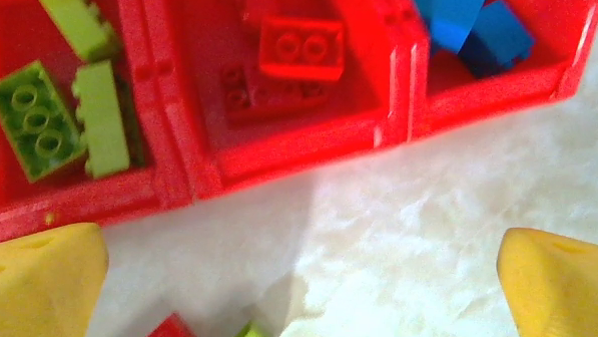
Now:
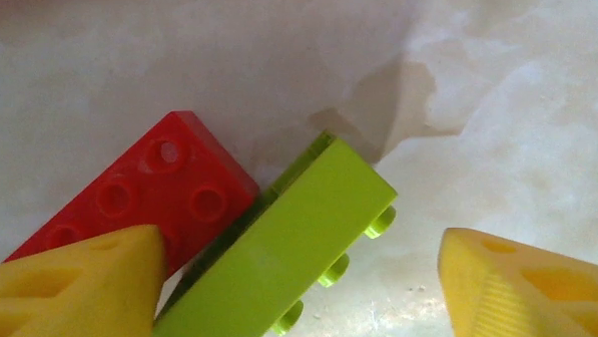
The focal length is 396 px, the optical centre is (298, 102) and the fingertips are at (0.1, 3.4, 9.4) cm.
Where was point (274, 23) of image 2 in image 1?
[224, 257]
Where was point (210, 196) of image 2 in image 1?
out of view
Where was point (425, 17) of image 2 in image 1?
[302, 250]
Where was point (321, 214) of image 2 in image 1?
out of view
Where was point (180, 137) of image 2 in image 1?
[173, 331]
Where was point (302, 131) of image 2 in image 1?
[237, 319]
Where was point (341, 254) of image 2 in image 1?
out of view
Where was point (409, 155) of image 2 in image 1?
[295, 330]
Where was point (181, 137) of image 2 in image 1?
[174, 331]
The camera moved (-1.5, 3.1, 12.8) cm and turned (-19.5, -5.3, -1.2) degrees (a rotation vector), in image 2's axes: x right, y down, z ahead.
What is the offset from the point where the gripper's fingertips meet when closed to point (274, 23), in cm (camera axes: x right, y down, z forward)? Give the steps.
Same point in image 1: (224, 257)
Lens distortion: small
Corrected for the turn = (224, 257) rotated by (19.5, 5.3, 1.2) degrees = (264, 113)
Disparity in y = 113 − 23 = 90 px
Pixels from centre = 113 − 102 = 11 px
Depth = (focal length × move down − pixels from centre × move ahead) / disparity = (396 × 3.1 − 11 × 12.8) / 90 = (1227.6 − 140.8) / 90 = 1086.8 / 90 = 12.1 cm
Right of the camera = (x − centre x) × depth / focal length = (274 − 298) × 12.1 / 396 = -0.7 cm
Down from the camera = (y − centre y) × depth / focal length = (23 − 102) × 12.1 / 396 = -2.4 cm
From the fingertips = (right, down, depth) − fingertips = (-0.7, -2.4, 12.1) − (0.1, 3.4, 9.4) = (-0.8, -5.8, 2.7) cm
Between the fingers? no
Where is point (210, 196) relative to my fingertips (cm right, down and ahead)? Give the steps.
Same point in image 1: out of view, so can't triangulate
Depth by eye ≈ 9.7 cm
Right of the camera = (x − centre x) × depth / focal length = (210 − 298) × 9.7 / 396 = -2.2 cm
Down from the camera = (y − centre y) × depth / focal length = (196 − 102) × 9.7 / 396 = 2.3 cm
From the fingertips = (right, down, depth) − fingertips = (-2.2, 2.3, 9.7) − (0.1, 3.4, 9.4) = (-2.3, -1.1, 0.3) cm
Between the fingers? maybe
